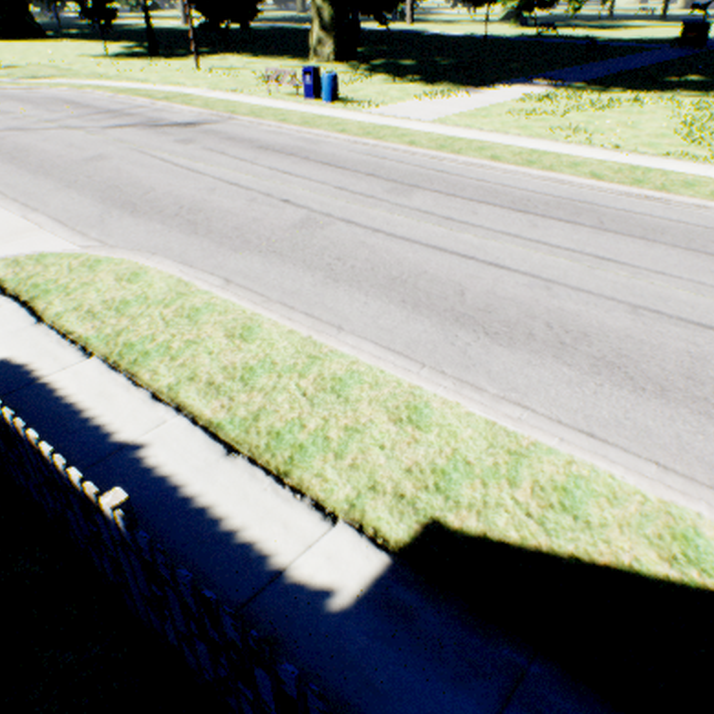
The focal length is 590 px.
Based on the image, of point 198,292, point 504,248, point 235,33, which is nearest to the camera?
point 198,292

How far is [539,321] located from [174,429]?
15.9 feet

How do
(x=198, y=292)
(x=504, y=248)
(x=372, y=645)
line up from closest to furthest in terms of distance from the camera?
(x=372, y=645) < (x=198, y=292) < (x=504, y=248)

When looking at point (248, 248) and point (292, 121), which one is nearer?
point (248, 248)

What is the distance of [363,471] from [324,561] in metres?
1.01

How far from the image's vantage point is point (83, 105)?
23.0 meters

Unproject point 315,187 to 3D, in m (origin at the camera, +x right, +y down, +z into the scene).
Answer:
(-0.92, -3.84, 13.20)

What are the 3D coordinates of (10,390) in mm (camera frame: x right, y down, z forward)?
(-3794, 364, 6601)

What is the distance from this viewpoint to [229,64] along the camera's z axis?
34657mm

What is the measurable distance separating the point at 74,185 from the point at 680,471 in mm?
13462

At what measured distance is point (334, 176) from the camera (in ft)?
45.8

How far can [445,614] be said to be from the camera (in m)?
4.14

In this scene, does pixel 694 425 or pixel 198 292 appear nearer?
pixel 694 425

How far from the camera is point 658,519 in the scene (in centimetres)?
478

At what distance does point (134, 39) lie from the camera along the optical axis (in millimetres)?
52843

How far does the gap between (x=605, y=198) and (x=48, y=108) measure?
20.6m

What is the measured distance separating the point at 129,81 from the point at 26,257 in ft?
72.9

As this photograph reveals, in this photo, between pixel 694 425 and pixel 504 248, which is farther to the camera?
pixel 504 248

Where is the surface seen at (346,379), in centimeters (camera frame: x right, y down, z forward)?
(-11, 25, 660)

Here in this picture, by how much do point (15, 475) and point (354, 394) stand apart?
10.4ft

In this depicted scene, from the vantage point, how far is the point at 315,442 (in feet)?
18.8

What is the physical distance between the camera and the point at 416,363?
7058 mm

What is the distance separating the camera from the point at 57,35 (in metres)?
57.6
